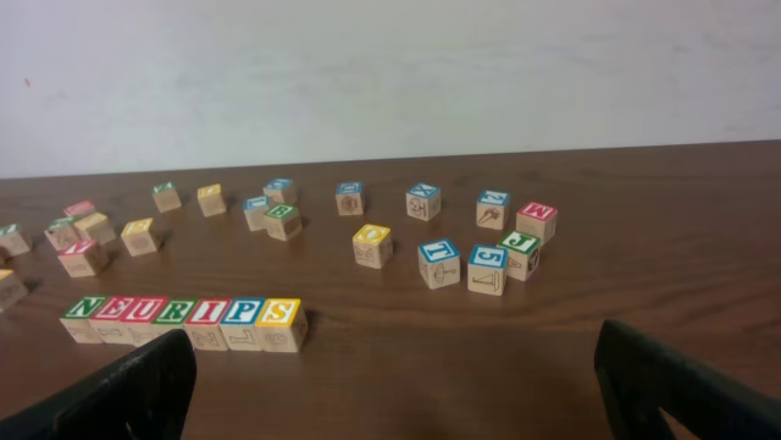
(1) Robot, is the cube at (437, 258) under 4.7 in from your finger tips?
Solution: No
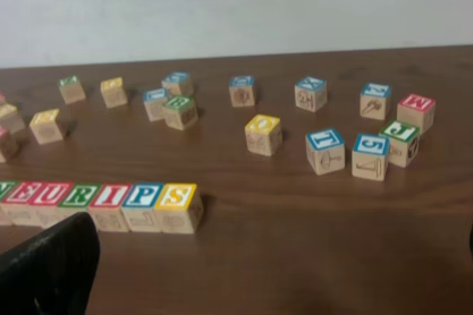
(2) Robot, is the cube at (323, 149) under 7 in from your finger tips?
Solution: No
